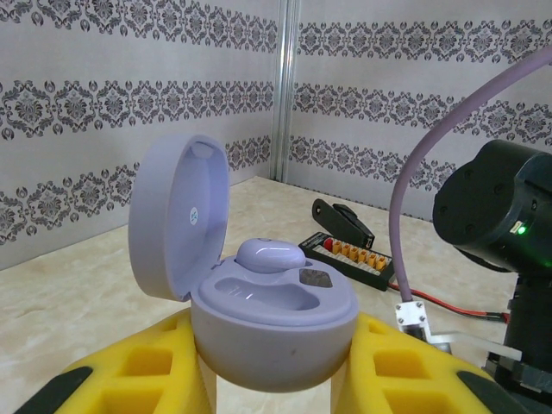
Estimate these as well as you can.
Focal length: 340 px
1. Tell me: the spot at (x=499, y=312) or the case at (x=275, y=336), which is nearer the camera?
The case at (x=275, y=336)
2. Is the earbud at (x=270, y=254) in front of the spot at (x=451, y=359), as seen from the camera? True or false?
False
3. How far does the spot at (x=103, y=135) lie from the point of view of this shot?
Roughly 52.4 cm
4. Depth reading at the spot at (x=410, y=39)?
Roughly 68.7 cm
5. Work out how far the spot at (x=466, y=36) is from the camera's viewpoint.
Roughly 63.2 cm
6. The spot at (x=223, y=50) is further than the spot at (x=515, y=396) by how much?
Roughly 49.4 cm
